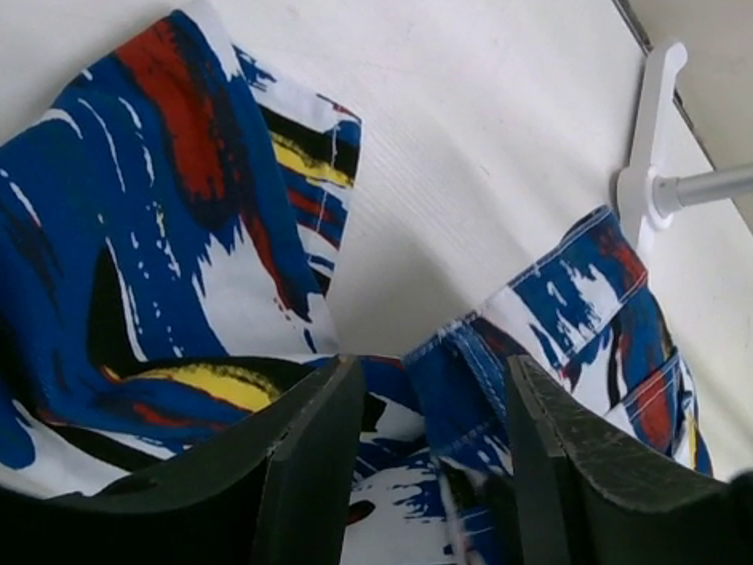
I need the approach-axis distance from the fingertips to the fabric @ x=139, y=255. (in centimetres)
7.5 cm.
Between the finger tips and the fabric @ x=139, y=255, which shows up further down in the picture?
The finger tips.
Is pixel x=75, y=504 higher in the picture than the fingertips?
No.
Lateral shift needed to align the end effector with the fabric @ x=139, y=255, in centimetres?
11.0 cm to the left.
